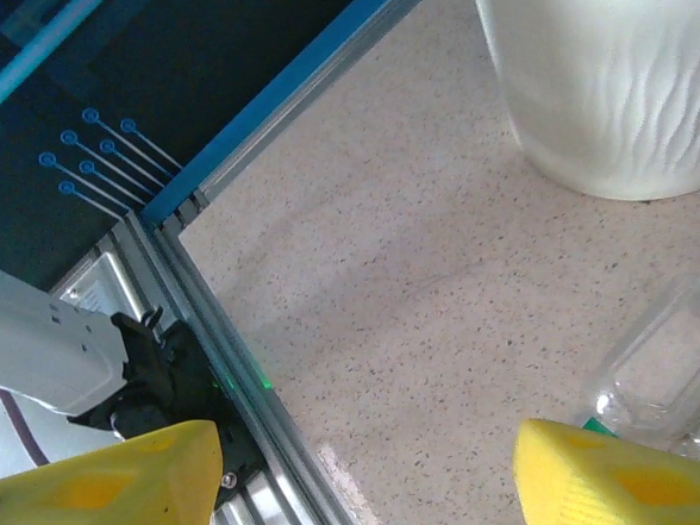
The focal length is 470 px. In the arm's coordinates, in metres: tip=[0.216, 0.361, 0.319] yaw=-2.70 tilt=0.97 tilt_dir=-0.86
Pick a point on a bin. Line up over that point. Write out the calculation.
Bin: pixel (619, 76)
Spot straight below the gripper: (515, 482)
Gap right in the picture ≈ 0.104 m
Gap up in the picture ≈ 0.204 m
Picture right, in the arm's axes = (cos(yaw), sin(yaw)) = (cos(-2.70), sin(-2.70)) = (-0.904, -0.427)
Picture up, in the arm's axes = (-sin(yaw), cos(yaw)) = (0.427, -0.904)
Move = gap right * picture right + gap up * picture up = 0.104 * (-0.904, -0.427) + 0.204 * (0.427, -0.904) = (-0.007, -0.229) m
Target = tip + move = (0.216, 0.361) + (-0.007, -0.229) = (0.209, 0.132) m
Length of the move = sqrt((-0.007)^2 + (-0.229)^2) = 0.229 m
Lined up before the move (within 0.02 m)? 0.229 >= 0.02, so no
